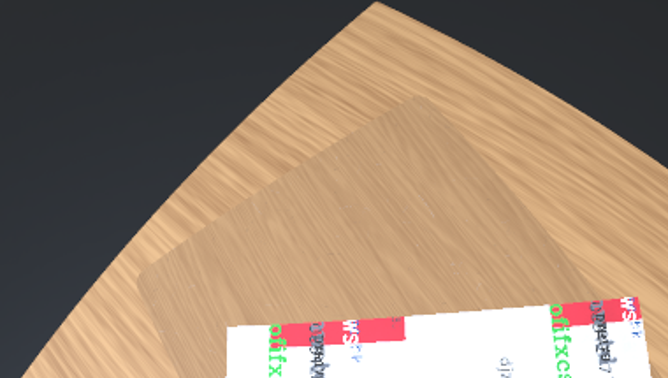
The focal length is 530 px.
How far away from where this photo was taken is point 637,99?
146.3cm

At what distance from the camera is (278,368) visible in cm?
34.8

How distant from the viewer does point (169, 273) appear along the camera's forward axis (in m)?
0.400

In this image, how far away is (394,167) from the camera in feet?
1.333

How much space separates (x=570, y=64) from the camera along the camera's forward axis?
61.58 inches

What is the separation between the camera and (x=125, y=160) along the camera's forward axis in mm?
1697

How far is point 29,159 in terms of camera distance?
1.819m

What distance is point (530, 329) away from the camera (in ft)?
1.077
